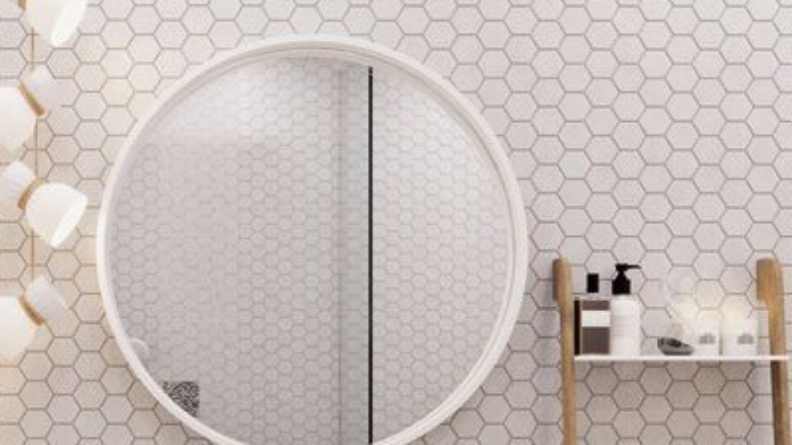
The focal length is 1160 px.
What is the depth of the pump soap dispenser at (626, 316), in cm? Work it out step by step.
Endpoints: (626, 262), (626, 359)
Physical span ≈ 20.6 cm
Apparent span = 359 − 262 = 97 px
Depth = focal length × physical span ÷ apparent span = 1160 × 20.6 ÷ 97 = 246.4 cm
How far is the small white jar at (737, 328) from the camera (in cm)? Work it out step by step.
Endpoints: (740, 297), (739, 359)
Physical span ≈ 13.5 cm
Apparent span = √((740 − 739)² + (359 − 297)²) = 62 px
Depth = focal length × physical span ÷ apparent span = 1160 × 13.5 ÷ 62 = 252.6 cm
